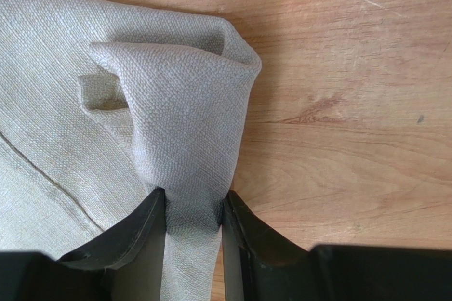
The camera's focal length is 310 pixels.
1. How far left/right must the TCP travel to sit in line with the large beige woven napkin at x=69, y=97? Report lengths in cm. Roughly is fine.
That's 5 cm left.
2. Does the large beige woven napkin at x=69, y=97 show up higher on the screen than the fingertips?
Yes.
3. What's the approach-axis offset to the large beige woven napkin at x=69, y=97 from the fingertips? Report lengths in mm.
Estimated 27 mm.
